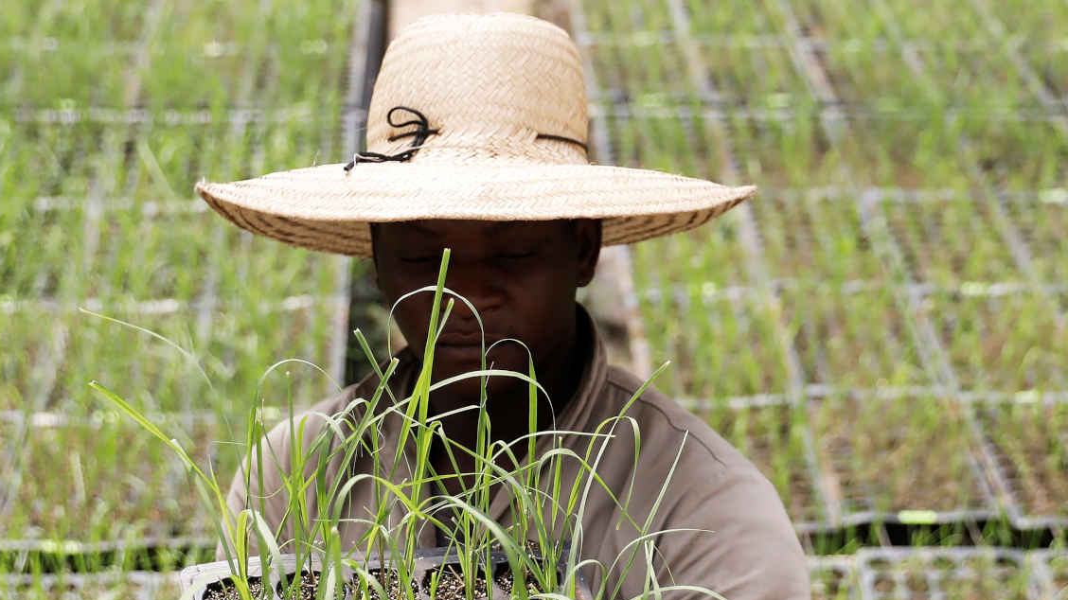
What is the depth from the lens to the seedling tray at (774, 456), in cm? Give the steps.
Edge pixels: (725, 409), (828, 521)
Physical size across the view ≈ 31.9 cm
Size in pixels = sqrt((828 - 725)^2 + (521 - 409)^2) = 152 px
Focal length ≈ 1130 px
Distance from the camera = focal length * physical size / size in pixels = 1130 * 31.9 / 152 = 237.2 cm
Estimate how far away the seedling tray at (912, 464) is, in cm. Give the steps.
Edge pixels: (818, 461), (979, 450)
Physical size across the view ≈ 34.0 cm
Size in pixels = sqrt((979 - 818)^2 + (461 - 450)^2) = 161 px
Distance from the camera = focal length * physical size / size in pixels = 1130 * 34.0 / 161 = 238.6 cm
